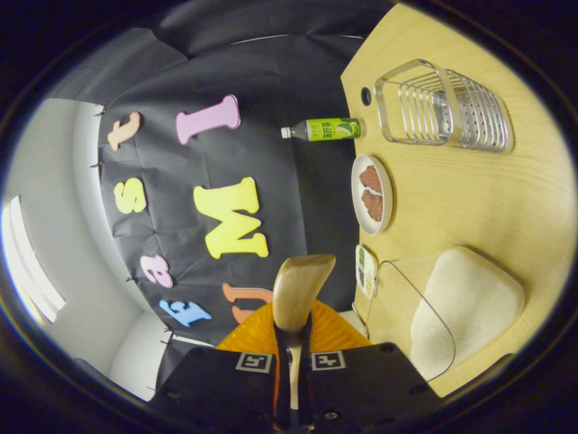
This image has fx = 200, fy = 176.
Identify whichever of point 149,120 and the bottle at 324,129 lies farther from the camera. point 149,120
For this photo, is point 243,176 or point 403,328 closer to the camera? point 403,328
need distance the bottle at 324,129 to point 337,210
In centimeters, please. 37.6 cm
How far back from the lens is point 335,214 (centimeters)? 72.1 cm
Point 388,293 is it farther from camera than point 337,210? no
Q: distance between point 388,293 and point 243,176 (centimeters)? 67.7 cm
Tell me how far it is between point 149,120 and point 140,299. In centimeters, please. 232.8 cm
